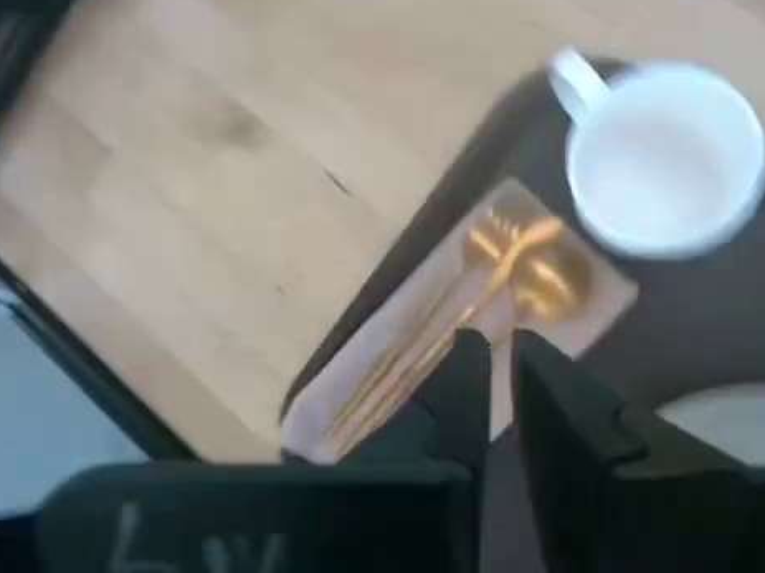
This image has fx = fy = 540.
Operator: What's the fingertip-to-target distance if the target is the white mug?
[1] 38 centimeters
[2] 78 centimeters
[3] 9 centimeters
[4] 19 centimeters
Robot: [4]
